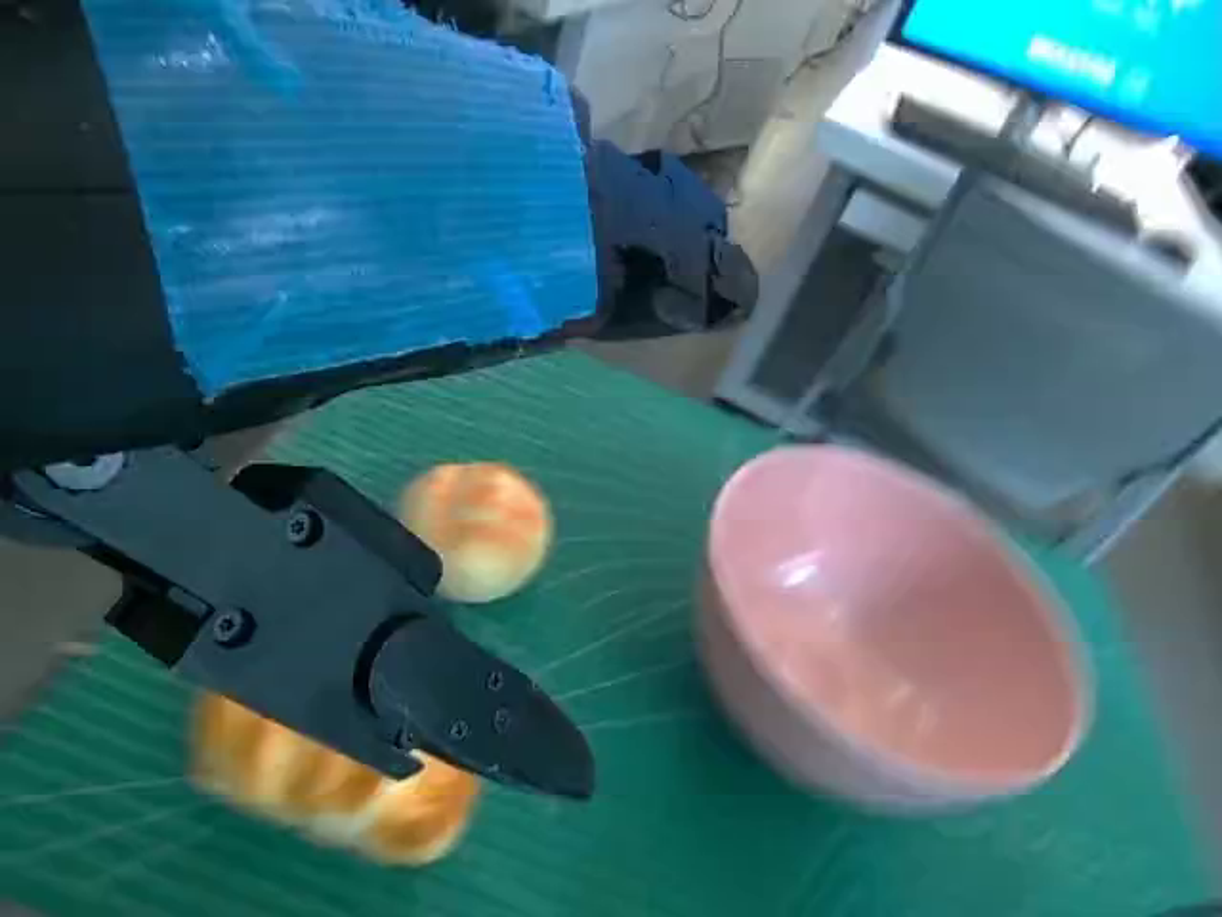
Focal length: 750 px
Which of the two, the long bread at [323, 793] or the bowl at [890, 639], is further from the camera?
the bowl
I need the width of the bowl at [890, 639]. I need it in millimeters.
176 mm
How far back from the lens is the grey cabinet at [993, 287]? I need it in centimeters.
98.2 cm
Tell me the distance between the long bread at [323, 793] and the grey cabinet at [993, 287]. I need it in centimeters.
101.0 cm
